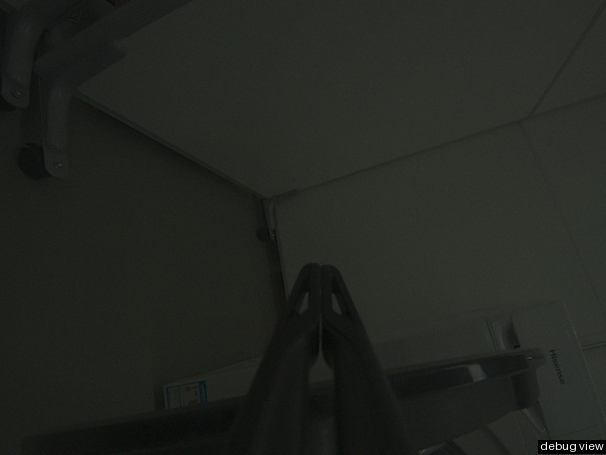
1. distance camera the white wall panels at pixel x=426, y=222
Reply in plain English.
Relative to the camera, the white wall panels at pixel x=426, y=222 sit at a depth of 106.9 cm.
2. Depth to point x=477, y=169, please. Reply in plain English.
Judging by eye, point x=477, y=169 is 104.7 cm from the camera.
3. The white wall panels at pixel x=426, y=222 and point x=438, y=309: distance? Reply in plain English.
Measured in 3D, the distance from the white wall panels at pixel x=426, y=222 to point x=438, y=309 is 30.8 cm.
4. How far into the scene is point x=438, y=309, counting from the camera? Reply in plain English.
The photo places point x=438, y=309 at a depth of 98.1 cm.
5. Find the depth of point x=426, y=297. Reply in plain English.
The distance between the lens and point x=426, y=297 is 100.6 cm.
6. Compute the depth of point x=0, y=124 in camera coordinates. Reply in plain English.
The photo places point x=0, y=124 at a depth of 56.0 cm.
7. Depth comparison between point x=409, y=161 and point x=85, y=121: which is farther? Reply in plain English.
Of point x=409, y=161 and point x=85, y=121, the one sitting further away is point x=409, y=161.
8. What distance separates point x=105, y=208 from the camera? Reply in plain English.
Measured from the camera, point x=105, y=208 is 72.0 cm away.
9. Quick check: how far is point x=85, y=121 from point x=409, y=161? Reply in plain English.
From point x=85, y=121 to point x=409, y=161 it is 99.4 cm.
